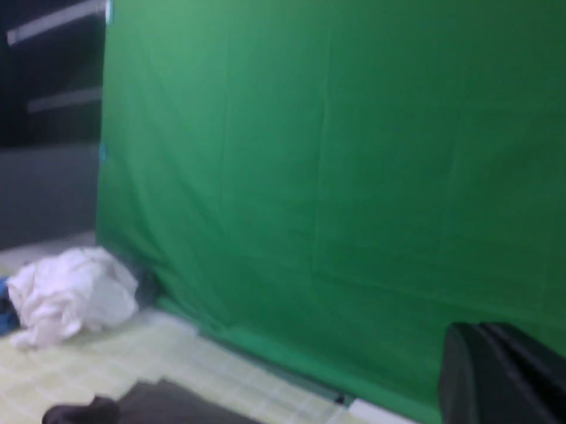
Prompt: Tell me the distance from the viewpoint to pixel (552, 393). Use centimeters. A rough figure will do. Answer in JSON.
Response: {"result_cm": 8}

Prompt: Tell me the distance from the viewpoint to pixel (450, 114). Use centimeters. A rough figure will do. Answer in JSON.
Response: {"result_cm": 70}

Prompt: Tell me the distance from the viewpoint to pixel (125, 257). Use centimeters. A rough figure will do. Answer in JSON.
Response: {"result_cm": 104}

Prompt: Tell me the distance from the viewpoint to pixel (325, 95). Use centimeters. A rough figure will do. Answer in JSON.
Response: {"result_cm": 79}

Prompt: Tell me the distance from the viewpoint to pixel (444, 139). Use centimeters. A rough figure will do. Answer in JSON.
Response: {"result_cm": 71}

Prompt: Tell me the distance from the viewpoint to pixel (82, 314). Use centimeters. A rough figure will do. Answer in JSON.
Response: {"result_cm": 85}

